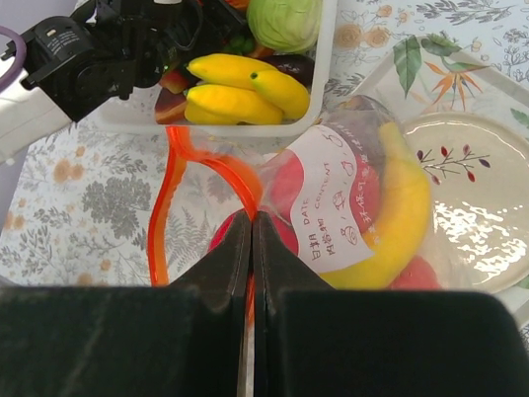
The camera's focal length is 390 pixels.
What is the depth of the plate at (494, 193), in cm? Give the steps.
Actual size ≈ 19.0 cm
Edges: (469, 114), (509, 286)
Size in the image = √((509 - 469)² + (286 - 114)²) = 177 px
Distance from the camera = focal length · actual size / size in the image = 390 · 19.0 / 177 = 41.9 cm
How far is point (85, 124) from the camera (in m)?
0.727
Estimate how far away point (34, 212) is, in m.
0.739
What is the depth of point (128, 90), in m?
0.367
